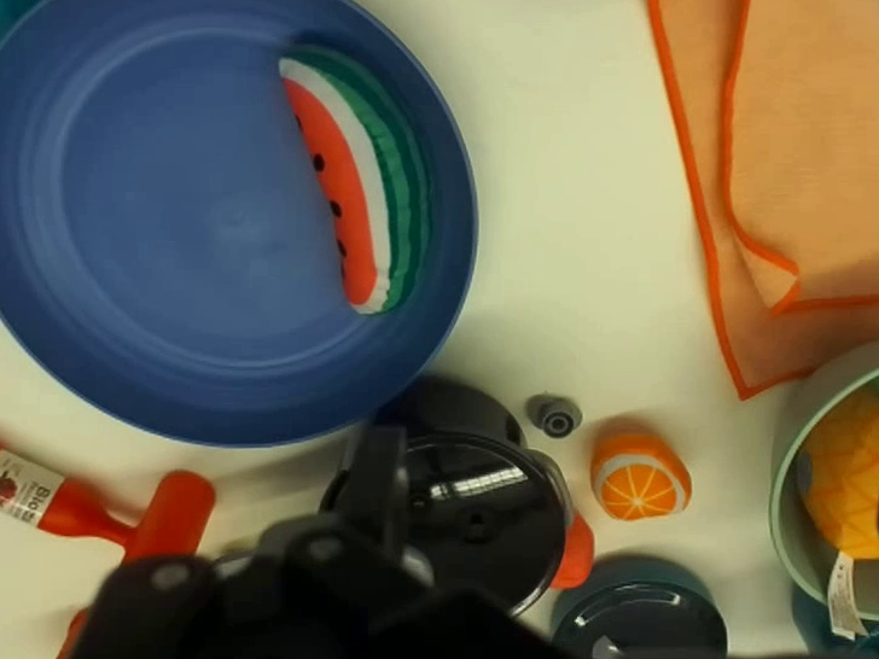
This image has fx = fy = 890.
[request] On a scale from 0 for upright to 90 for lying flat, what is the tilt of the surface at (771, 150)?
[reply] About 87°
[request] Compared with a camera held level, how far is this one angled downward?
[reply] About 65°
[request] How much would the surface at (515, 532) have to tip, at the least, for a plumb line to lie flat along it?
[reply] About 83°
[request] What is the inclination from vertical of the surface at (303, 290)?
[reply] About 88°
